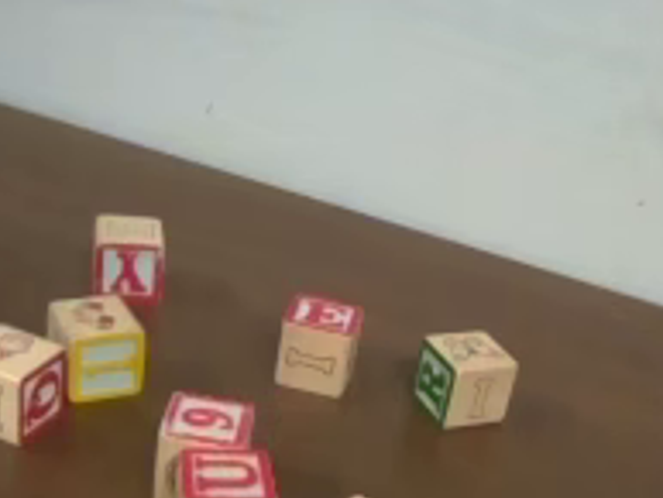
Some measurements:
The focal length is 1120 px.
**Question:** What distance is there between the surface at [582, 1] and the surface at [139, 176]? I need it in centimetres.
**Answer:** 27.2 centimeters

**Question:** Let me know the depth of the surface at [279, 152]. I need it in centimetres.
**Answer:** 68.8 centimeters

**Question:** How far off is the surface at [582, 1] from whoever took this picture? I need it in centimetres.
**Answer:** 59.0 centimeters

**Question:** the surface at [149, 152] further than 30 centimeters from cam
Answer yes or no.
**Answer:** Yes

